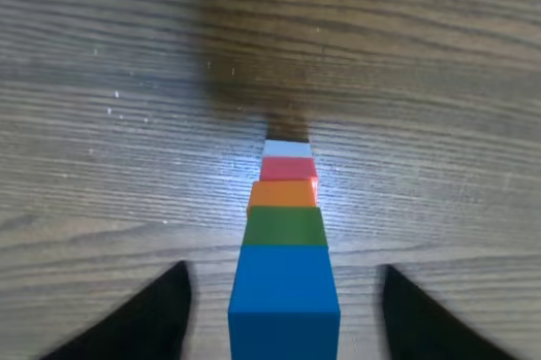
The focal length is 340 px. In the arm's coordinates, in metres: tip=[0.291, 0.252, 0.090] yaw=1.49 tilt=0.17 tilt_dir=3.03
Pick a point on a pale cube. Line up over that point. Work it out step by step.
Pale cube: pixel (286, 149)
Where the gripper would land: (285, 281)
Gap right in the picture ≈ 0.000 m
Gap up in the picture ≈ 0.017 m
Picture right, in the arm's axes = (cos(yaw), sin(yaw)) = (cos(1.49), sin(1.49)) = (0.081, 0.997)
Picture up, in the arm's axes = (-sin(yaw), cos(yaw)) = (-0.997, 0.081)
Move = gap right × picture right + gap up × picture up = 0.000 × (0.081, 0.997) + 0.017 × (-0.997, 0.081) = (-0.017, 0.001) m
Target = tip + move = (0.291, 0.252) + (-0.017, 0.001) = (0.274, 0.253) m
Distance to move = √((-0.017)² + 0.001²) = 0.017 m
Lined up before moving (within 0.02 m)? 0.017 < 0.02, so yes
